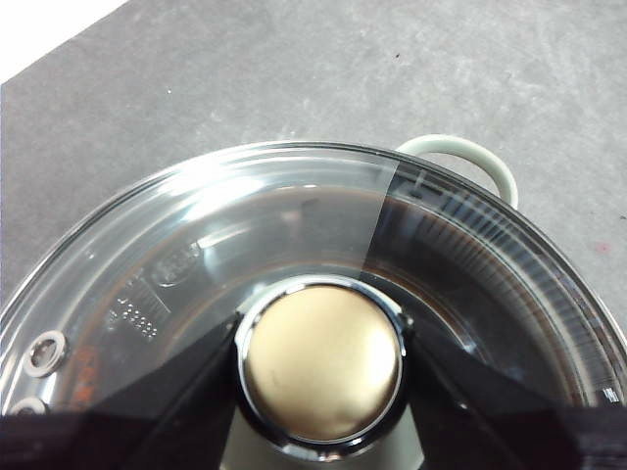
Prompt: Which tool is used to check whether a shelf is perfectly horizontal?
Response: A spirit level

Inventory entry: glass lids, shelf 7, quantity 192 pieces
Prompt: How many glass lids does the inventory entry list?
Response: The entry lists 192 pieces.

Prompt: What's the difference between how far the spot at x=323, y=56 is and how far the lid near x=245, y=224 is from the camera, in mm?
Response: 247 millimetres.

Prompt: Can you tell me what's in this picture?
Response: A transparent lid with a shiny-rimmed, cream-colored knob sits on a pot with a pale loop handle, with dark gripper parts at the bottom edge of the view.

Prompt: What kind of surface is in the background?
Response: It is a plain gray surface with a few small marks on it.

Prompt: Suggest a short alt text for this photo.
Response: A clear glass pot lid with a round beige knob, seen from above.

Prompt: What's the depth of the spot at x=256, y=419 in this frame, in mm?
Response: 99 millimetres.

